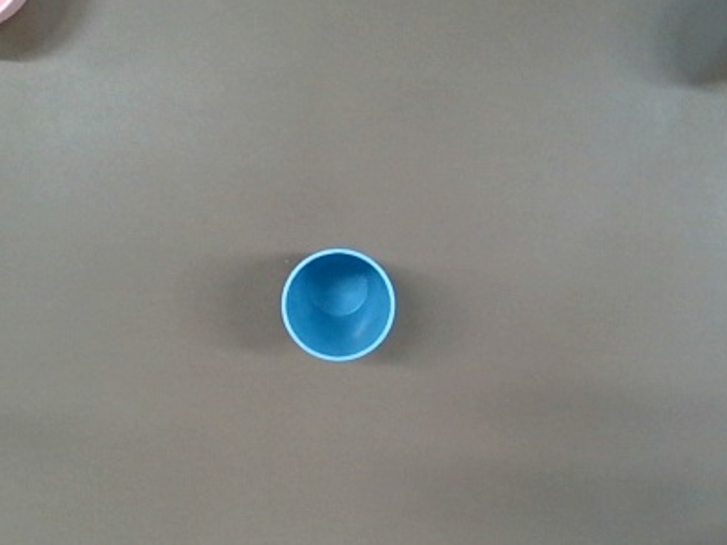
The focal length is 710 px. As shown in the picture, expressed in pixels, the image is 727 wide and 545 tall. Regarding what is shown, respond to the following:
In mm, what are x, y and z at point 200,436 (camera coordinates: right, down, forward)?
(-142, 144, 602)

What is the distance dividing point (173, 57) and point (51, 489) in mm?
386

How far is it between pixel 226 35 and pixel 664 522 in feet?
1.855

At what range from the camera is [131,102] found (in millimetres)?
571

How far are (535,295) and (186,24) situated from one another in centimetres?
35.8

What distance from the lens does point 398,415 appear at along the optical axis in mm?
606

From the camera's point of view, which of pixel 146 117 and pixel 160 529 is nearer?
pixel 146 117

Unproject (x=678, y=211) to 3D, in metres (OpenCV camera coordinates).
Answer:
(0.262, -0.050, 0.596)

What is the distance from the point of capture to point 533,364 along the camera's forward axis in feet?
1.986

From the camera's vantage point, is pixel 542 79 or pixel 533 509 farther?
pixel 533 509

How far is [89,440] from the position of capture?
599 mm

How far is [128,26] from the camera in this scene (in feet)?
1.852

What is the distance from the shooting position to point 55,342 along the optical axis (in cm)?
58.9

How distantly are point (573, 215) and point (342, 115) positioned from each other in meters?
0.207

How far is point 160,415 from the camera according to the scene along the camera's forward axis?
1.964 feet

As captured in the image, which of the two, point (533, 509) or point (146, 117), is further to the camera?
point (533, 509)

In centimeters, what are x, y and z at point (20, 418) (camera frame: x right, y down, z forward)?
(-29.9, 12.7, 59.5)

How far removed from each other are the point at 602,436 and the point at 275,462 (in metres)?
0.289

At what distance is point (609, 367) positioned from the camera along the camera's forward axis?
1.995 ft

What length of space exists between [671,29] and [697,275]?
0.200 metres

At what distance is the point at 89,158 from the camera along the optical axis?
0.574m
